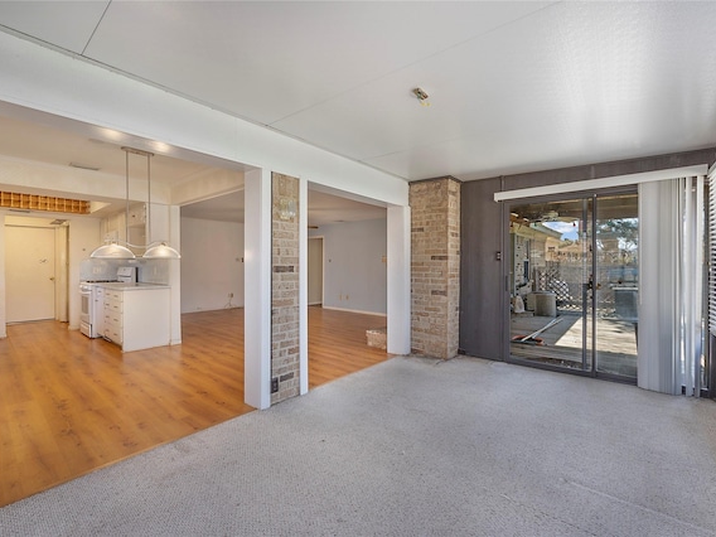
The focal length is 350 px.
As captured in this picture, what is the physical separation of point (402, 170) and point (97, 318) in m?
5.63

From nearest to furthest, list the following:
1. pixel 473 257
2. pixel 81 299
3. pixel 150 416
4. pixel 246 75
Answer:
1. pixel 246 75
2. pixel 150 416
3. pixel 473 257
4. pixel 81 299

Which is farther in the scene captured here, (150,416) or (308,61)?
(150,416)

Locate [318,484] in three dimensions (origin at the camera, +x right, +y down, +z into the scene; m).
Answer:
(-0.24, 1.30, 2.12)

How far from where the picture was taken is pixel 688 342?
3622 mm

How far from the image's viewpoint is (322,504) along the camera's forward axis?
6.38 feet

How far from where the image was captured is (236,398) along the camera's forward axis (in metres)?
3.44

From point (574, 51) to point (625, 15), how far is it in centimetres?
28

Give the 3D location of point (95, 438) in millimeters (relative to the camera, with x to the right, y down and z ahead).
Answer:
(-1993, 1285, 2658)

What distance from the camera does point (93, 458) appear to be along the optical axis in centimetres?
239

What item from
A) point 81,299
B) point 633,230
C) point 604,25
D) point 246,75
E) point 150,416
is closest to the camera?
point 604,25

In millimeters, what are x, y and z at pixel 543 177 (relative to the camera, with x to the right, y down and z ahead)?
(2360, -1162, 4519)

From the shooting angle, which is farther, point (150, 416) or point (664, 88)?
point (150, 416)

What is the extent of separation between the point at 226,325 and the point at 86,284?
8.31 ft

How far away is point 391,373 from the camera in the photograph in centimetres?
427

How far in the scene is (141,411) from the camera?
3.14 metres

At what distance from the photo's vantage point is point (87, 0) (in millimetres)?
1598

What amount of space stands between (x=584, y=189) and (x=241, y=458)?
451cm

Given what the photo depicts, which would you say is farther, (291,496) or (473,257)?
(473,257)

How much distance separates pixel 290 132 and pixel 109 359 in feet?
13.1

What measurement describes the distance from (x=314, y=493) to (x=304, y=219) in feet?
7.86

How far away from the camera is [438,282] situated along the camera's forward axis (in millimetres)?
4915

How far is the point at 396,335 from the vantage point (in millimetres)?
5206
